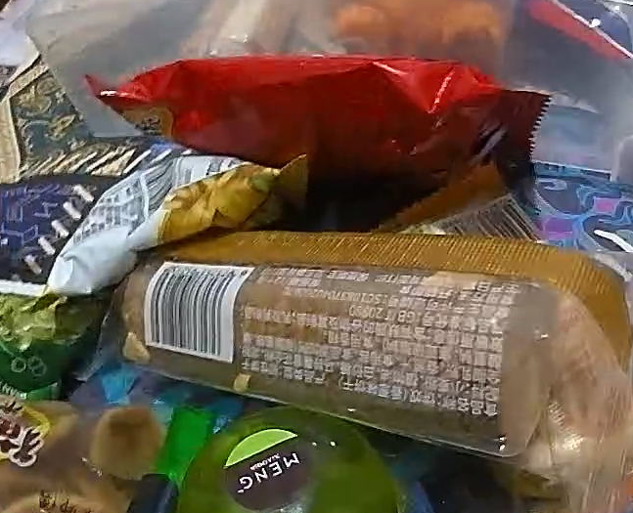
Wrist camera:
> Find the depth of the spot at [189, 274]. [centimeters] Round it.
14 centimeters
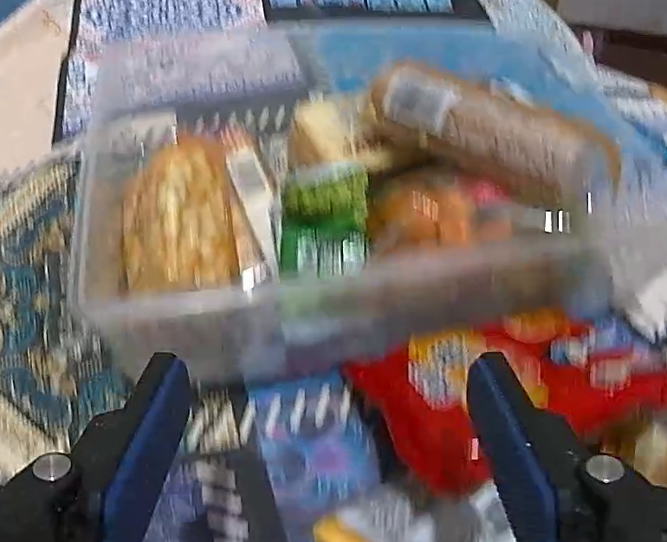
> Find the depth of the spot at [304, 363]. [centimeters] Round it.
21 centimeters
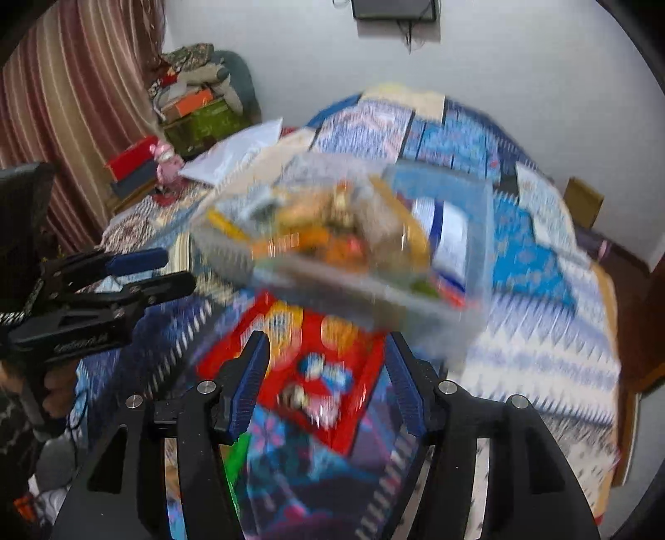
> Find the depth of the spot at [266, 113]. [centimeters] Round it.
145 centimeters
